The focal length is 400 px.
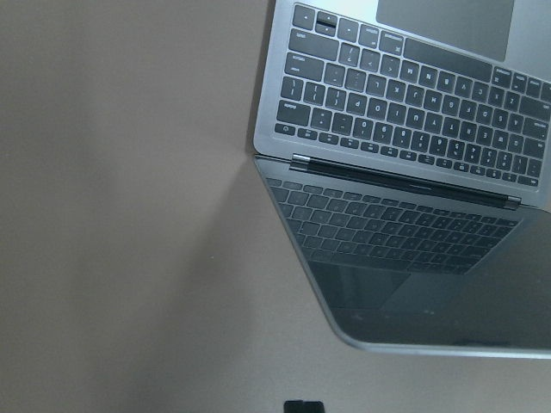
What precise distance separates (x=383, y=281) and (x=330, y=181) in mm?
141

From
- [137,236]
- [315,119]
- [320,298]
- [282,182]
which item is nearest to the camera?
[320,298]

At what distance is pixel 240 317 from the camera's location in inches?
12.92

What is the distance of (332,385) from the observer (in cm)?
35.7

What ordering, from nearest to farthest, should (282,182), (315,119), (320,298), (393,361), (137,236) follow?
(320,298)
(282,182)
(137,236)
(315,119)
(393,361)

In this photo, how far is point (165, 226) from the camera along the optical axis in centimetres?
30.6

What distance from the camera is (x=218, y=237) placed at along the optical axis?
317 millimetres

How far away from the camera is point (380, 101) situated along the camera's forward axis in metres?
0.336

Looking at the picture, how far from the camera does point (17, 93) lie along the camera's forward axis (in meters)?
0.271

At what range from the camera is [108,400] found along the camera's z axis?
11.98 inches

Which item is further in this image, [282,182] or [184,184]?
[184,184]

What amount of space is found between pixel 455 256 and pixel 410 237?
2.6cm

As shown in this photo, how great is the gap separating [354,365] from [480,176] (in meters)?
0.209

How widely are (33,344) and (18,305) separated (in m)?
0.031

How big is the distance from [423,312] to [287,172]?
161 millimetres

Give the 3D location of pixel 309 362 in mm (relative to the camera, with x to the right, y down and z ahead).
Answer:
(29, 134, 349)

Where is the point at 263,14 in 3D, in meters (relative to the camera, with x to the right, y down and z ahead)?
(-0.010, -0.152, 0.312)

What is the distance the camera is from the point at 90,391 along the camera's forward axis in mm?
300

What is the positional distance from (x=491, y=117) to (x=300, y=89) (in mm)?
188

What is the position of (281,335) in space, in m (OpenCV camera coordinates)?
(0.005, 0.107, 0.340)

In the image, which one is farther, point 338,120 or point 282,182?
point 338,120

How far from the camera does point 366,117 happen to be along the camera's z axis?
13.19 inches

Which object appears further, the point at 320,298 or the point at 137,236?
the point at 137,236
